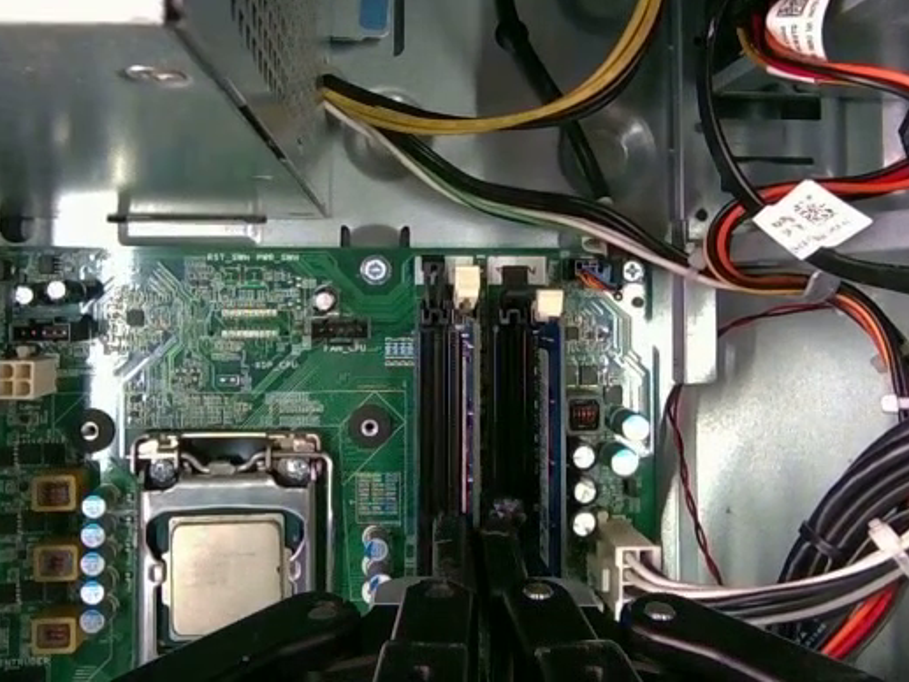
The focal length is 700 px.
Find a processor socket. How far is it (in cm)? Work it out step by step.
Position in the image: (225, 566)
Endpoints: (165, 578), (285, 572)
Span in the image = √((285 − 165)² + (578 − 572)²) = 120 px
True span ≈ 3.1 cm
Distance from the camera = focal length × true span / span in the image = 700 × 3.1 / 120 = 18.1 cm
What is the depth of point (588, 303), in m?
0.20
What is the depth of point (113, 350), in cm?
18.8
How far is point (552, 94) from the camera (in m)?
0.21
